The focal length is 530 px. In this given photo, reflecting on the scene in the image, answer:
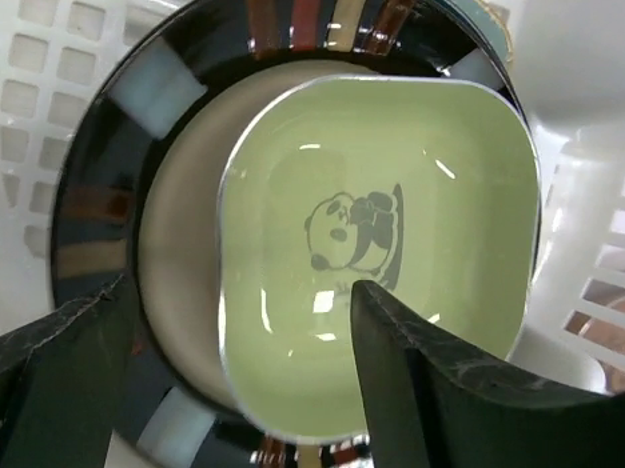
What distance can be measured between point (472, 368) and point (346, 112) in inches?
5.58

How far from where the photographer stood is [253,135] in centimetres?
17.9

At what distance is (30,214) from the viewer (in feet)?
0.793

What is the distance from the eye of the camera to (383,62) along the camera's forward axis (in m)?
0.222

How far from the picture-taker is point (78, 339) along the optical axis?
102mm

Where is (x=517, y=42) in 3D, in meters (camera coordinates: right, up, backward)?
(0.115, 0.109, -0.306)

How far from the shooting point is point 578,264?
338mm

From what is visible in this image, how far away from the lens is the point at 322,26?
0.205 metres

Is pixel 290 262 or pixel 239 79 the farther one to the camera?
pixel 290 262

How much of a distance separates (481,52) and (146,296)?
0.174m

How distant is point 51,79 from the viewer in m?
0.236

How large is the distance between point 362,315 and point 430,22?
0.143 metres

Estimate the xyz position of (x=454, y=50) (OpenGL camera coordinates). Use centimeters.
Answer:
(6.0, 7.8, -22.9)

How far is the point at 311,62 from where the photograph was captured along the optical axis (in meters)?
0.211

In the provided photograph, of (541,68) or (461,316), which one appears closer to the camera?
(461,316)

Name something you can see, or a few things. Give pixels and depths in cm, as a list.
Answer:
- large plate (98, 214): 18.0 cm
- green dish (377, 214): 23.3 cm

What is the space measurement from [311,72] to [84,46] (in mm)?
114

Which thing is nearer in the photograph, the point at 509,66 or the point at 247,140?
the point at 247,140
